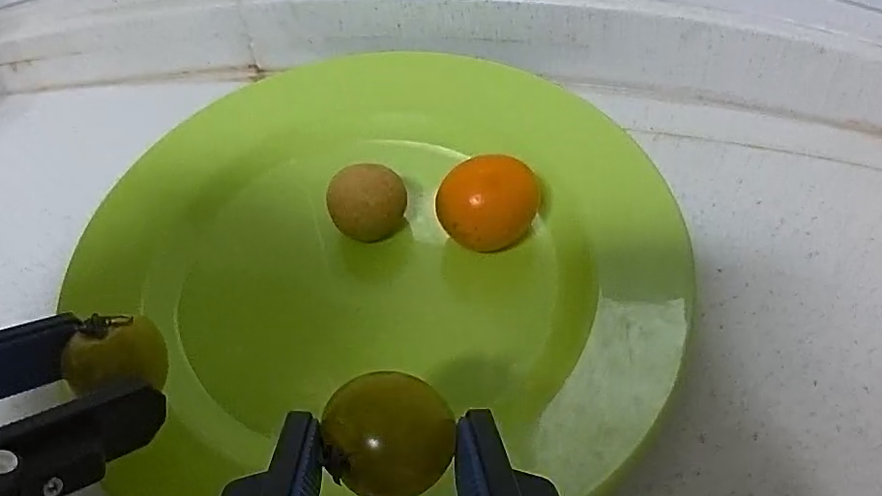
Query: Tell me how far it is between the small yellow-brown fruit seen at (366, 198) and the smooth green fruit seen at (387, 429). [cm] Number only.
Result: 9.9
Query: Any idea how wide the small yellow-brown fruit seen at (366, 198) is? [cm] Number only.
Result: 2.7
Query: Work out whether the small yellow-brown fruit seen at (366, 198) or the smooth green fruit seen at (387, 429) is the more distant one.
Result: small yellow-brown fruit
